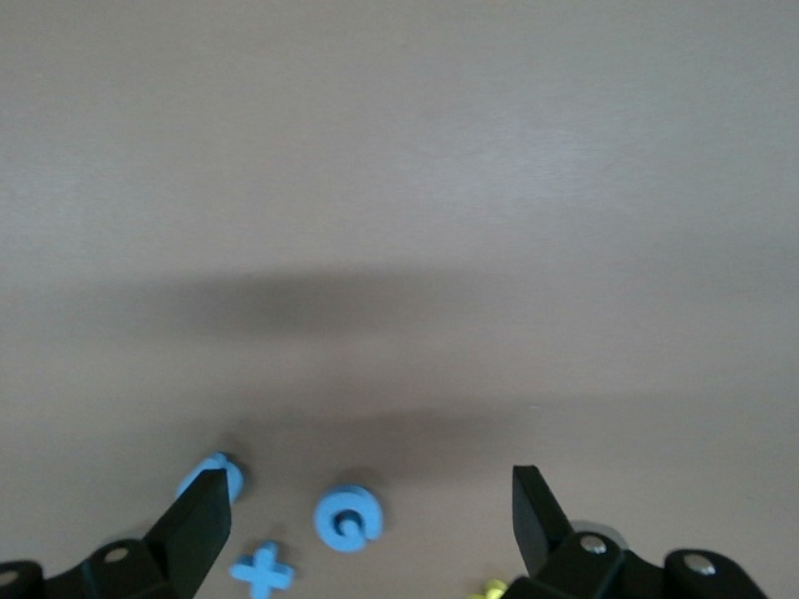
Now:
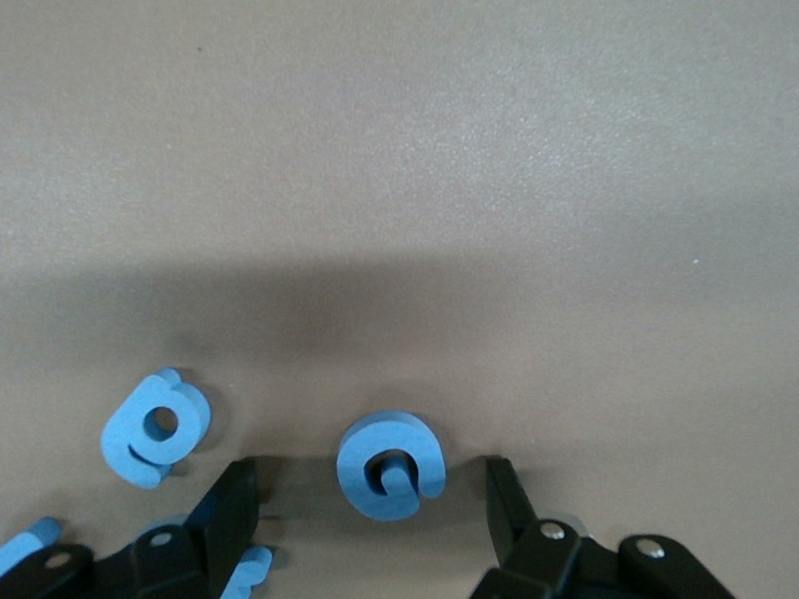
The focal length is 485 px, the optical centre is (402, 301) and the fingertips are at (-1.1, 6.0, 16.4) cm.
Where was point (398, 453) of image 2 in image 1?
[353, 510]
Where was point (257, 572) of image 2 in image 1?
[280, 579]
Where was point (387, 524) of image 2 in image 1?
[348, 553]
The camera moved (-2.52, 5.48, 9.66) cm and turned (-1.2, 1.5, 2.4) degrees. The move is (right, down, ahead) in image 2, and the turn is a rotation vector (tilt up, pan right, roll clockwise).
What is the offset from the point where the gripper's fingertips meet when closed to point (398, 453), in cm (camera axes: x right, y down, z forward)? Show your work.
In image 1: (353, 510)
Lens distortion: small
Corrected for the turn = (353, 510) rotated by (1.2, -1.5, -2.4) degrees = (349, 501)
Shift in x = 349 - 398 = -49 px
Pixels from centre = 349 - 402 = -53 px
Depth = (focal length * move right - pixels from centre * move ahead) / shift = (485 * (-2.52) - (-53) * 9.66) / (-49) = (-1222.2 - (-511.98)) / (-49) = -710.22 / (-49) = 14.5 cm
Right of the camera = (x - centre x) * depth / focal length = (398 - 402) * 14.5 / 485 = -0.1 cm
Down from the camera = (y - centre y) * depth / focal length = (453 - 301) * 14.5 / 485 = 4.5 cm
Offset = (right, down, depth) - fingertips = (-0.1, 4.5, 14.5) - (-1.1, 6.0, 16.4) = (1.0, -1.5, -1.9) cm
Between the fingers? maybe
